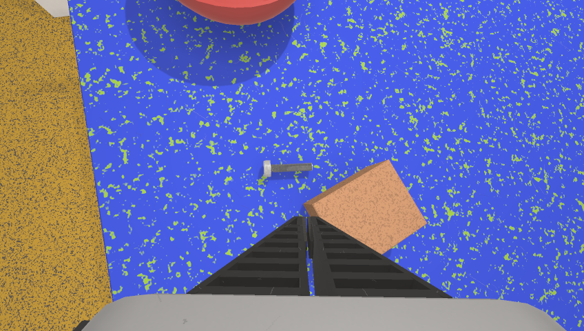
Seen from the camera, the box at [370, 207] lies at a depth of 173 mm.
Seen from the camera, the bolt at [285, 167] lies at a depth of 202 mm.
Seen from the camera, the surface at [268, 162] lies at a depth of 198 mm.
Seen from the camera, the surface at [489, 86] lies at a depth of 259 mm.
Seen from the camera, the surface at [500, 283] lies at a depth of 222 mm.
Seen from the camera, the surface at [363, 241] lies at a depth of 168 mm.
